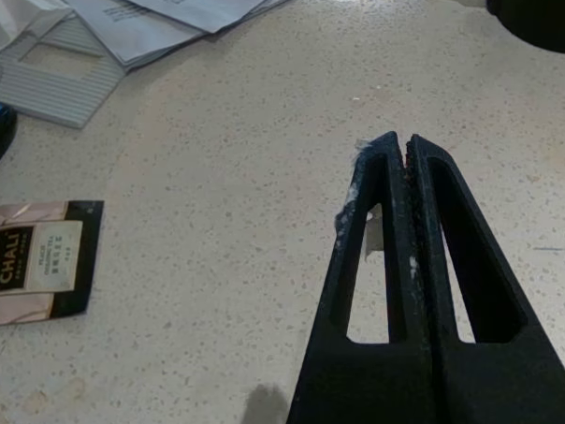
Q: Camera distance of the tea packet at (x=24, y=264) in centimetres? Round it. Tell me briefly.
A: Roughly 43 centimeters.
Q: distance from camera to point (x=162, y=125) in centimetres? Round it. Tell me briefly.
A: 49 centimeters from the camera.
Q: What's the camera's distance to point (x=536, y=200) in centimetres? Round it. Tell me briefly.
A: I'd estimate 41 centimeters.
Q: From where the camera stands, is point (x=518, y=20) or point (x=290, y=362) closer? Tell me briefly.
A: It's point (x=290, y=362).
Q: Calculate the distance from the tea packet at (x=24, y=264) to point (x=536, y=200). Measure in centimetres. Round it. Tell me briefly.
A: Approximately 36 centimeters.
Q: What depth would a depth sensor at the camera report for point (x=170, y=172) in centimetres? Round it. Tell me briefly.
A: Looks like 46 centimeters.
Q: How far from the camera would you say point (x=515, y=120) is in centimetres? Round it. Tell me briefly.
A: I'd estimate 45 centimeters.
Q: 30 centimeters: is point (x=172, y=268) farther than that from the camera? True or false?
A: True.
